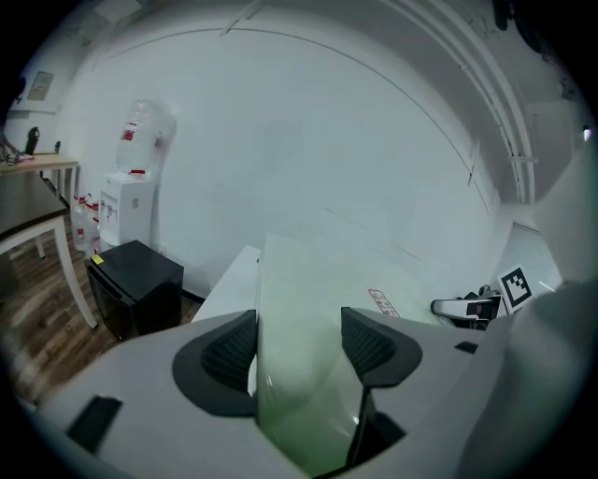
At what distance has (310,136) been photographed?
0.697 m

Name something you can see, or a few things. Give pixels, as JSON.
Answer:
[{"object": "folder", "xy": [308, 299]}]

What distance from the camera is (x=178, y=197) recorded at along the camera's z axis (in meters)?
0.727

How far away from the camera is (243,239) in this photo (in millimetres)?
852

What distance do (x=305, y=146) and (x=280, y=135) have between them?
0.152 metres

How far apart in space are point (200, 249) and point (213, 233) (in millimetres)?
166

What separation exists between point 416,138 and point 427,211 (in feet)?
1.883

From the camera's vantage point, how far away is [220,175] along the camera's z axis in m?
0.721

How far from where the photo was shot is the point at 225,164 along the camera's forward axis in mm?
704

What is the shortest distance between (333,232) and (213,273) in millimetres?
882

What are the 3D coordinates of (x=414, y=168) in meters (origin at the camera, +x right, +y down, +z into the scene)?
(0.835, -0.515, 0.790)

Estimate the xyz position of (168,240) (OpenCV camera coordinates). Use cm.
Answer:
(-94.2, 0.8, 80.5)

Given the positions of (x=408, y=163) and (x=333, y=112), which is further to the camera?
(x=408, y=163)

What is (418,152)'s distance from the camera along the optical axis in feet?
2.476

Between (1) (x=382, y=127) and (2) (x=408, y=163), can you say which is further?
(2) (x=408, y=163)

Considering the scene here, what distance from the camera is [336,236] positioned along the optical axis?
0.895m

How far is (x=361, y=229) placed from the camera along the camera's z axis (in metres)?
0.897
